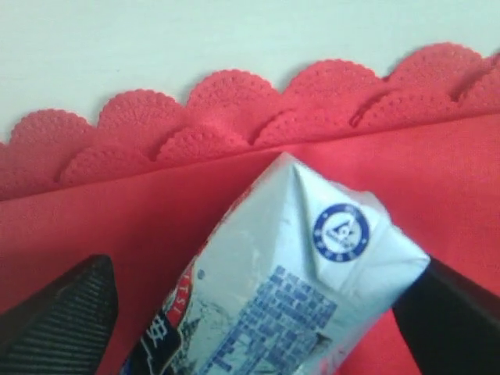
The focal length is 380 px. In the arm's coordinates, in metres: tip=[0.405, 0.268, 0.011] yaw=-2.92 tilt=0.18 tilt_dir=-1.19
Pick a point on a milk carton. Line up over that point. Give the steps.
Milk carton: at (290, 289)
Going straight down, the gripper lands at: (253, 280)
Gap right in the picture ≈ 0.009 m
Gap up in the picture ≈ 0.009 m, after correcting for the viewing angle (in raw pixels, the point is below the landing spot)
Picture right, in the arm's axes = (cos(yaw), sin(yaw)) = (cos(-2.92), sin(-2.92)) = (-0.976, -0.220)
Picture up, in the arm's axes = (-sin(yaw), cos(yaw)) = (0.220, -0.976)
Move = gap right * picture right + gap up * picture up = 0.009 * (-0.976, -0.220) + 0.009 * (0.220, -0.976) = (-0.007, -0.011) m
Target = tip + move = (0.405, 0.268) + (-0.007, -0.011) = (0.398, 0.257) m
Distance to move = sqrt((-0.007)^2 + (-0.011)^2) = 0.013 m
Already lined up (within 0.02 m)? 0.013 < 0.02, so yes
